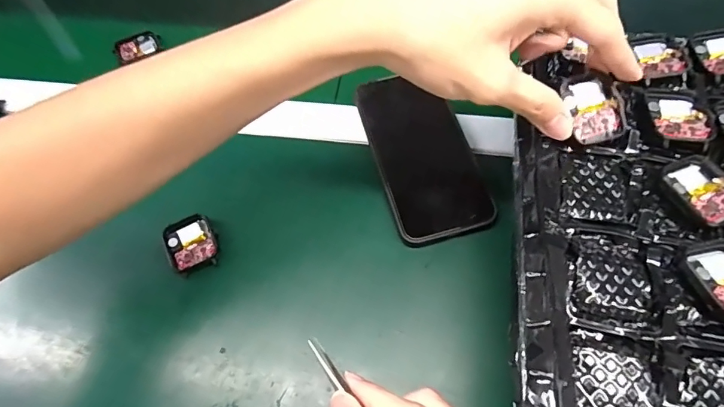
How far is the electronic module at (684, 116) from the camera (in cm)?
28.9
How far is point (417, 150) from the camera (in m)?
0.381
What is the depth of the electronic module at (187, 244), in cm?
36.0
